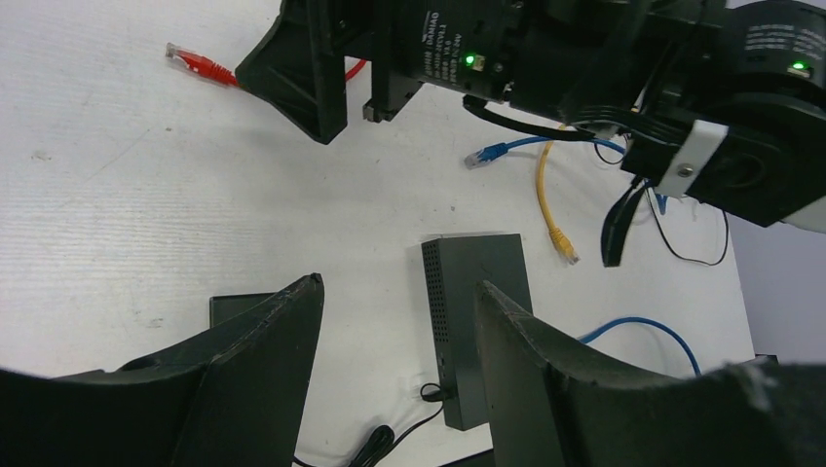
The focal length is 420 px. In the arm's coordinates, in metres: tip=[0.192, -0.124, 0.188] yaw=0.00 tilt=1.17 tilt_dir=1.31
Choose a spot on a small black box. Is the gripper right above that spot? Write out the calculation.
Small black box: pixel (466, 260)
Spot straight below the gripper: (272, 307)
Offset right in the image ~ 0.156 m
Offset up in the image ~ 0.045 m
Image right, in the arm's axes = (cos(yaw), sin(yaw)) = (cos(0.00), sin(0.00)) = (1.000, 0.000)
Image up, in the arm's axes = (-sin(yaw), cos(yaw)) = (0.000, 1.000)
Move = offset right * image right + offset up * image up = 0.156 * (1.000, 0.000) + 0.045 * (0.000, 1.000) = (0.156, 0.045) m
New position = tip + move = (0.192, -0.124) + (0.156, 0.045) = (0.348, -0.079) m
Distance to move = sqrt(0.156**2 + 0.045**2) = 0.162 m
Lined up (within 0.02 m)? 0.162 >= 0.02, so no
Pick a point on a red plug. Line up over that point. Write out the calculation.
Red plug: pixel (199, 63)
Spot straight below the gripper: (272, 307)
Offset right in the image ~ -0.067 m
Offset up in the image ~ 0.169 m
Image right, in the arm's axes = (cos(yaw), sin(yaw)) = (cos(0.00), sin(0.00)) = (1.000, 0.000)
Image up, in the arm's axes = (-sin(yaw), cos(yaw)) = (0.000, 1.000)
Move = offset right * image right + offset up * image up = -0.067 * (1.000, 0.000) + 0.169 * (0.000, 1.000) = (-0.067, 0.169) m
New position = tip + move = (0.192, -0.124) + (-0.067, 0.169) = (0.125, 0.045) m
Distance to move = sqrt((-0.067)**2 + 0.169**2) = 0.182 m
Lined up before moving (within 0.02 m)? 0.182 >= 0.02, so no
